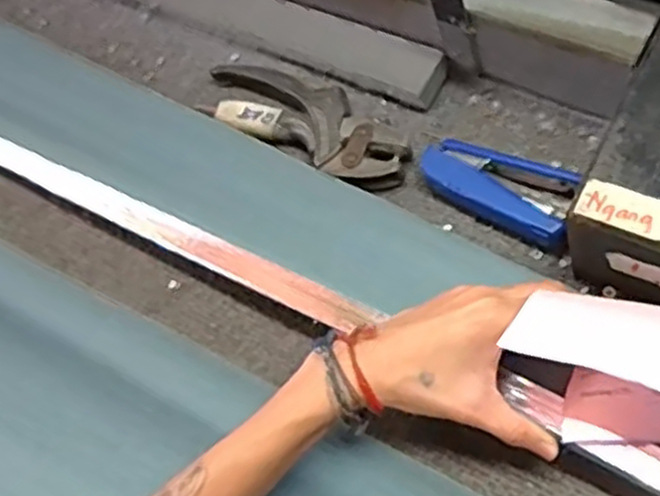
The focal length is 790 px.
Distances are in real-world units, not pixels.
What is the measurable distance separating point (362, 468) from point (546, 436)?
0.108m

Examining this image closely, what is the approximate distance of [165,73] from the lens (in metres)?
0.680

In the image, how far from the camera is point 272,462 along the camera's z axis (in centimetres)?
42.9

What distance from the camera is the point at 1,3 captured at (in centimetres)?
78.5

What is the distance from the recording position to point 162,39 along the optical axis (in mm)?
695

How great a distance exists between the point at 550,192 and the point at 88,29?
1.428 ft

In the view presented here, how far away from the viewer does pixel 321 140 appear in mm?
570

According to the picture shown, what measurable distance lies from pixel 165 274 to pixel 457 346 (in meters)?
0.251

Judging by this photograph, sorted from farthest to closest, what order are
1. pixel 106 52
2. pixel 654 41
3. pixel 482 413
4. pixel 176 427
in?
1. pixel 106 52
2. pixel 176 427
3. pixel 654 41
4. pixel 482 413

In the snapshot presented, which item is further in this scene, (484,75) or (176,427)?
(484,75)

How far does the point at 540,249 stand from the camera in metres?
0.498

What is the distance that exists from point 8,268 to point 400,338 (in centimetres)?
31.8

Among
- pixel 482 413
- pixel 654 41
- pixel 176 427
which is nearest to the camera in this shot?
pixel 482 413

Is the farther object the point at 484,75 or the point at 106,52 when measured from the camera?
the point at 106,52

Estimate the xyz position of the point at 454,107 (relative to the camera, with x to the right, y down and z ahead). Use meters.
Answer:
(0.092, -0.103, 0.574)

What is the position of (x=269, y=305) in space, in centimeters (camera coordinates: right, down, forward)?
(-3.5, 3.8, 55.1)

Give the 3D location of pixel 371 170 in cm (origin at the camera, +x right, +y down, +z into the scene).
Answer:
(3.1, -5.3, 54.7)

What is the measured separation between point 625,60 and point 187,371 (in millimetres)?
334

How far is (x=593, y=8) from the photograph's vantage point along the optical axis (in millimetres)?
475

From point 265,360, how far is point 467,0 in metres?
0.266

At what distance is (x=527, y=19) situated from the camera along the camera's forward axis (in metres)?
0.495

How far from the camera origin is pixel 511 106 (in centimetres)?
55.4

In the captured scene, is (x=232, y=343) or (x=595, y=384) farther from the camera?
(x=232, y=343)
